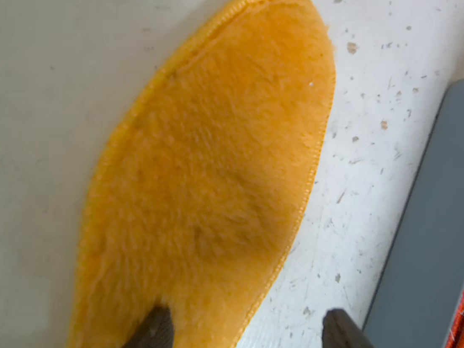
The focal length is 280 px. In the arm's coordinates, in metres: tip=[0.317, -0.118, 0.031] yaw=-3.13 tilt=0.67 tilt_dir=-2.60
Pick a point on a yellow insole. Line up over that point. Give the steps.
Yellow insole: at (201, 184)
Going straight down, the gripper lands at: (226, 297)
Offset right in the image ≈ -0.010 m
Offset up in the image ≈ 0.043 m
Image right, in the arm's axes = (cos(yaw), sin(yaw)) = (cos(-3.13), sin(-3.13)) = (-1.000, -0.012)
Image up, in the arm's axes = (-sin(yaw), cos(yaw)) = (0.012, -1.000)
Move = offset right × image right + offset up × image up = -0.010 × (-1.000, -0.012) + 0.043 × (0.012, -1.000) = (0.011, -0.043) m
Target = tip + move = (0.317, -0.118) + (0.011, -0.043) = (0.328, -0.161) m
Length of the move = √(0.011² + (-0.043)²) = 0.044 m
Lined up before moving (within 0.02 m)? 0.044 ≥ 0.02, so no
